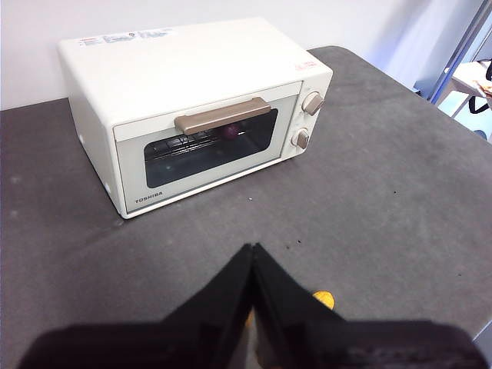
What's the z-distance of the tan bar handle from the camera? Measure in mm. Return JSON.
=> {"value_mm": 448}
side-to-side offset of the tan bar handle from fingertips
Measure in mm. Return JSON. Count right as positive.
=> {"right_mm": -43}
